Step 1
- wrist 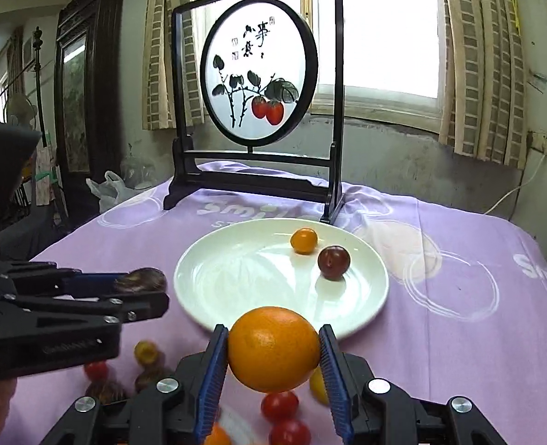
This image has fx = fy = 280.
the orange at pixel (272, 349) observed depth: 0.10 m
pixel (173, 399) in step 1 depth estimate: 0.07 m
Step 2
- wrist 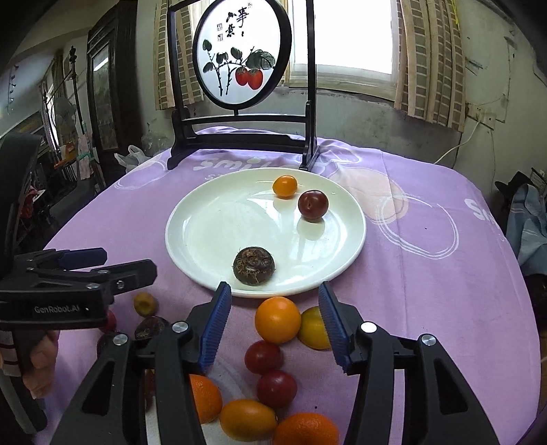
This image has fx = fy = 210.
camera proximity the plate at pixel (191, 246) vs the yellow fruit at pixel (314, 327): The yellow fruit
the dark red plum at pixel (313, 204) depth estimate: 0.27 m
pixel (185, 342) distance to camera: 0.07 m
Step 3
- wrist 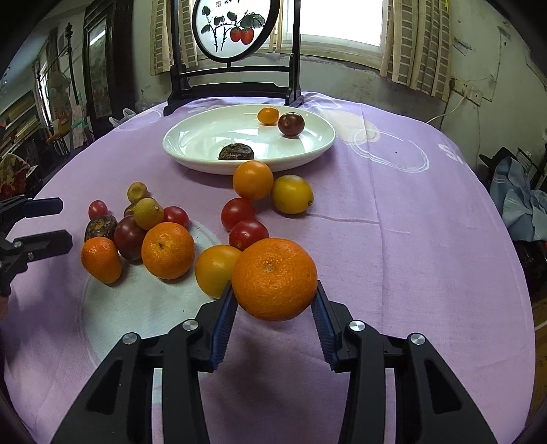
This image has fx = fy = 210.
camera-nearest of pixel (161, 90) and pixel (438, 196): Pixel (438, 196)
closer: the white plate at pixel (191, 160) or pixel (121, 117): The white plate at pixel (191, 160)
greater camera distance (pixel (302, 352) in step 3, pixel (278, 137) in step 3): Pixel (278, 137) in step 3
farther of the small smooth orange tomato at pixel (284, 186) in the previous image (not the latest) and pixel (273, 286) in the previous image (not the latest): The small smooth orange tomato at pixel (284, 186) in the previous image (not the latest)
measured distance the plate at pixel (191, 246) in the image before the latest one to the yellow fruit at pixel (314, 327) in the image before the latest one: 0.18 m
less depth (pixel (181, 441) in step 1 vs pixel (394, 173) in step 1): Pixel (181, 441) in step 1
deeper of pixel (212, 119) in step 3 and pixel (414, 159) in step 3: Pixel (212, 119) in step 3
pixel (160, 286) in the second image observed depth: 0.22 m
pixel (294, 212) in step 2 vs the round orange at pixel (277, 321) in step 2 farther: Pixel (294, 212) in step 2
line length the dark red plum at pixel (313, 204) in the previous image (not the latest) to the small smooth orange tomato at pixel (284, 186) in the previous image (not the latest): 0.07 m
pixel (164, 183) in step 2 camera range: 0.41 m
